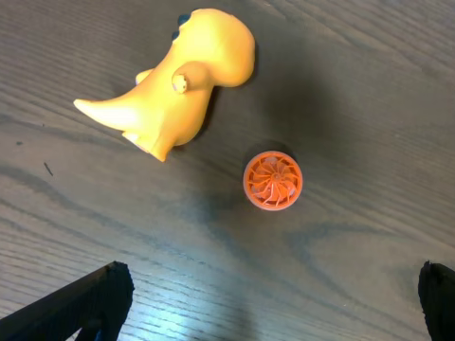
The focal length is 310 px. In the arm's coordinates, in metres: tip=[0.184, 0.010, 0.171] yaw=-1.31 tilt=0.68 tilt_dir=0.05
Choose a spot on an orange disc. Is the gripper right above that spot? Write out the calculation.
Orange disc: at (273, 180)
Going straight down, the gripper lands at: (236, 249)
Offset right in the image ≈ 0.027 m
Offset up in the image ≈ 0.059 m
Image right, in the arm's axes = (cos(yaw), sin(yaw)) = (cos(-1.31), sin(-1.31)) = (0.258, -0.966)
Image up, in the arm's axes = (-sin(yaw), cos(yaw)) = (0.966, 0.258)
Move = offset right × image right + offset up × image up = 0.027 × (0.258, -0.966) + 0.059 × (0.966, 0.258) = (0.064, -0.011) m
New position = tip + move = (0.184, 0.010) + (0.064, -0.011) = (0.248, -0.001) m
Length of the move = √(0.064² + (-0.011)²) = 0.065 m
Lined up (within 0.02 m)? 0.065 ≥ 0.02, so no
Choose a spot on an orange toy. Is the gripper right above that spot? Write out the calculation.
Orange toy: at (157, 114)
Going straight down, the gripper lands at: (236, 249)
Offset right in the image ≈ -0.064 m
Offset up in the image ≈ 0.099 m
Image right, in the arm's axes = (cos(yaw), sin(yaw)) = (cos(-1.31), sin(-1.31)) = (0.258, -0.966)
Image up, in the arm's axes = (-sin(yaw), cos(yaw)) = (0.966, 0.258)
Move = offset right × image right + offset up × image up = -0.064 × (0.258, -0.966) + 0.099 × (0.966, 0.258) = (0.079, 0.087) m
New position = tip + move = (0.184, 0.010) + (0.079, 0.087) = (0.263, 0.097) m
Length of the move = √(0.079² + 0.087²) = 0.118 m
Lined up (within 0.02 m)? 0.118 ≥ 0.02, so no
